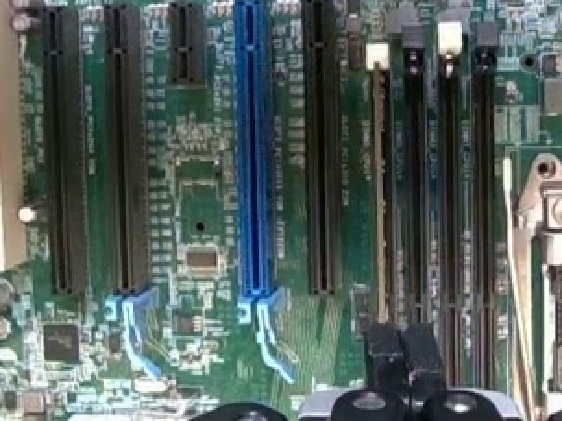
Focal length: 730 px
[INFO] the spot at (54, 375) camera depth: 9.8 in
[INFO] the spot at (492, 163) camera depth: 8.4 in
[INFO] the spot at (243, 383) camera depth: 9.4 in
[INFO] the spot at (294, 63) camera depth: 8.8 in
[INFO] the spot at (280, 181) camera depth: 9.0 in
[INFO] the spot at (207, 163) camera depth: 9.1 in
